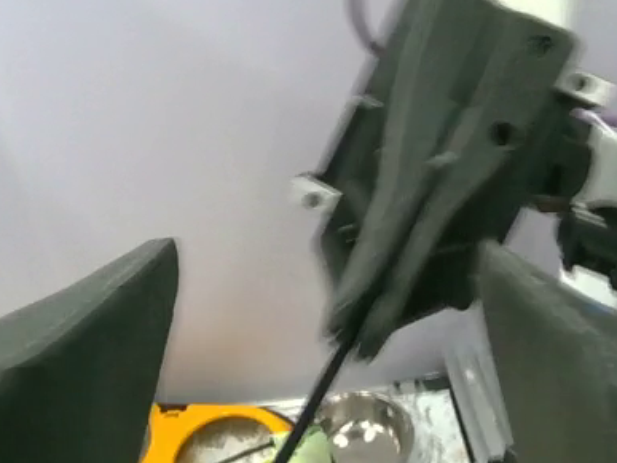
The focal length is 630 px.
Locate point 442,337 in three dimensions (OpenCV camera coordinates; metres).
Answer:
(0.198, 0.155, 0.930)

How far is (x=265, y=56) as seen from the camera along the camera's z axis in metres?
0.663

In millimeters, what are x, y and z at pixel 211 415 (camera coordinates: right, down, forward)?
(-129, 244, 859)

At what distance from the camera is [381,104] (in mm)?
218

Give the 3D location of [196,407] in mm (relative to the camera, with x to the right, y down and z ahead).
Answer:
(-150, 237, 873)

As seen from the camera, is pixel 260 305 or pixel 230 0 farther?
pixel 260 305

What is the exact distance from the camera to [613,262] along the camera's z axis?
0.532 metres

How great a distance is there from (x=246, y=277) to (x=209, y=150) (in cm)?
18.8

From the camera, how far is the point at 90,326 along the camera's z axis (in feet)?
0.322

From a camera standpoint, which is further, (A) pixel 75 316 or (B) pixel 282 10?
(B) pixel 282 10

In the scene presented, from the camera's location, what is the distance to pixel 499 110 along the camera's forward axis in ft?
0.620

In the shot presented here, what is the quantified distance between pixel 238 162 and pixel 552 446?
654 mm

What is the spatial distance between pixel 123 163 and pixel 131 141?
0.032m

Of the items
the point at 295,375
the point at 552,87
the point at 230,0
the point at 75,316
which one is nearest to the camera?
the point at 75,316

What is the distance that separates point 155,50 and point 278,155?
18.0cm

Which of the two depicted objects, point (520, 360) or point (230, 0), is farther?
point (230, 0)

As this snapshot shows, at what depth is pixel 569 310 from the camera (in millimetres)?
99

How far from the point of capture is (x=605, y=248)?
533 mm

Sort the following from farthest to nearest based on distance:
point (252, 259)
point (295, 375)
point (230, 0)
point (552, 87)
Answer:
point (295, 375), point (252, 259), point (230, 0), point (552, 87)

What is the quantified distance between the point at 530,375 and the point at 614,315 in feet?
0.068

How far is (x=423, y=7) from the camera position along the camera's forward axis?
201 millimetres

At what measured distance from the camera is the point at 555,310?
0.327 ft

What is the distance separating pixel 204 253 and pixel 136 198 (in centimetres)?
11.1
